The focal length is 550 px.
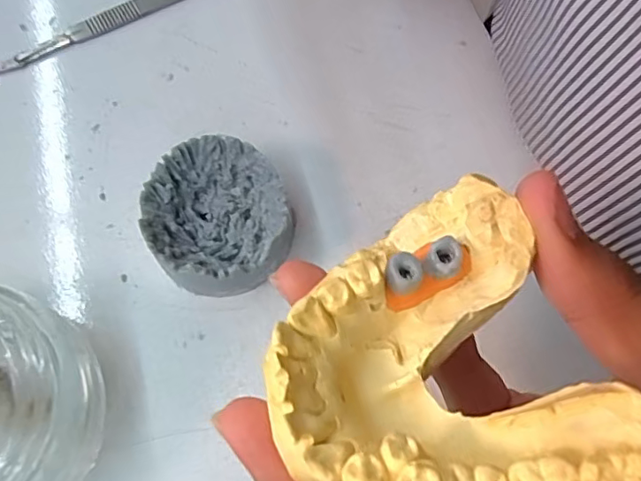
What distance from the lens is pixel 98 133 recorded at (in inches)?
8.74

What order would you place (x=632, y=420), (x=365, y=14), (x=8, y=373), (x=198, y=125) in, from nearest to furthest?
1. (x=632, y=420)
2. (x=8, y=373)
3. (x=198, y=125)
4. (x=365, y=14)

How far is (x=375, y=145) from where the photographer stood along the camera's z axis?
227 mm

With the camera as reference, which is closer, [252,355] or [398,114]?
[252,355]

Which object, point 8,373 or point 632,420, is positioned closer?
point 632,420

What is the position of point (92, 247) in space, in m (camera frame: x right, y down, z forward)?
(-0.086, 0.002, 0.206)

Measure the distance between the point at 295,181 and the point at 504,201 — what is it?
4.76 inches

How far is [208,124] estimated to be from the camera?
0.23 m

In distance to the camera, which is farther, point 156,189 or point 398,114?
point 398,114

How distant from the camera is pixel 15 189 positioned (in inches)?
8.29

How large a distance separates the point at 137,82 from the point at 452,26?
14.3cm

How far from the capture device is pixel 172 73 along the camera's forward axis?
0.765ft

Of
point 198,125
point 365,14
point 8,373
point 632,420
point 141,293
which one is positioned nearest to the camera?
point 632,420

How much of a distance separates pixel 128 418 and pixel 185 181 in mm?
83

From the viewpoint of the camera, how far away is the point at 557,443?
0.292 feet

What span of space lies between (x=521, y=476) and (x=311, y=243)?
135 mm

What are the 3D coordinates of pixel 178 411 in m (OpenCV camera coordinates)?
(-0.048, 0.057, 0.189)

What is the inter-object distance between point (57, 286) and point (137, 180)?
0.05 metres

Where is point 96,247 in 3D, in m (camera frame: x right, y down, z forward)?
(-0.085, 0.002, 0.206)

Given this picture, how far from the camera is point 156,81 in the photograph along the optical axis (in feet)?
0.76

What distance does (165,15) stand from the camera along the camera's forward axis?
0.799 feet

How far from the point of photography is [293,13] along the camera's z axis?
24.8 centimetres

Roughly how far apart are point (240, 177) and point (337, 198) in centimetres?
3.9
